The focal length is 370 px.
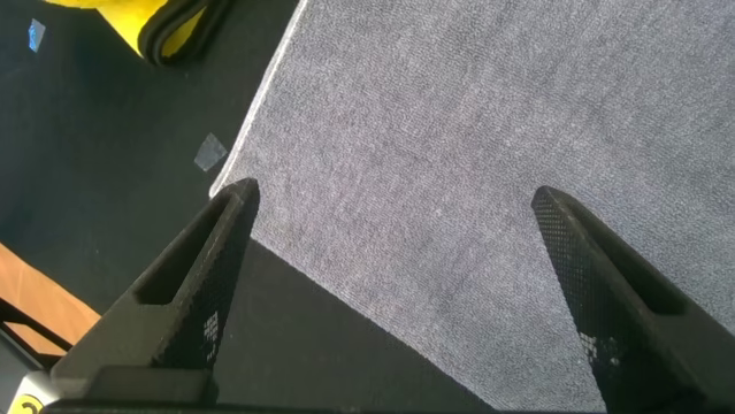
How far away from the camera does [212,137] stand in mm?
279

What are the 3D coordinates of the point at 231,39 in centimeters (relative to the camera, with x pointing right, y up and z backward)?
(-9.4, 11.6, -25.8)

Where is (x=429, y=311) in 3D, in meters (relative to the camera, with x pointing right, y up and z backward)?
(0.040, -0.067, -0.240)

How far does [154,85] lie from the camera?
0.288 metres

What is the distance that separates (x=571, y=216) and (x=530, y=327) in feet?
0.462

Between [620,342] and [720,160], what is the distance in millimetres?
157

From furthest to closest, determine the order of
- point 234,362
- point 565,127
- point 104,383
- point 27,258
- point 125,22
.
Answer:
point 27,258
point 234,362
point 125,22
point 565,127
point 104,383

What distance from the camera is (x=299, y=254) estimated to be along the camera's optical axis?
264mm

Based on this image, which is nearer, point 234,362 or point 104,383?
point 104,383

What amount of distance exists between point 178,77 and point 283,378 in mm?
248

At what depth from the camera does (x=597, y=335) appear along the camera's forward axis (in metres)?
0.089

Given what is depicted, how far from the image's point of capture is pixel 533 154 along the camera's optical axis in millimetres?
202

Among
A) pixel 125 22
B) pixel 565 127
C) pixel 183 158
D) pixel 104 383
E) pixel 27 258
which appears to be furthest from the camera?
pixel 27 258

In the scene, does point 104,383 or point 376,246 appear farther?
point 376,246

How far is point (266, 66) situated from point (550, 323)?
242mm

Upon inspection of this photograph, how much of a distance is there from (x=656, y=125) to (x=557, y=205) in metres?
0.116

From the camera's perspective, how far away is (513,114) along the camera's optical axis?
0.201 meters

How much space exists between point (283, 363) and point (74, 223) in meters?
0.245

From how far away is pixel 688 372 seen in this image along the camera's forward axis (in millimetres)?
63

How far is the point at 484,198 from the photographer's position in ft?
0.703

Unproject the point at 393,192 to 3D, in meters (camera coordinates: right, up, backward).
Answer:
(0.016, 0.009, -0.232)

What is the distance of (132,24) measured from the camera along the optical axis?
241mm

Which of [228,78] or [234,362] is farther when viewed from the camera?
[234,362]
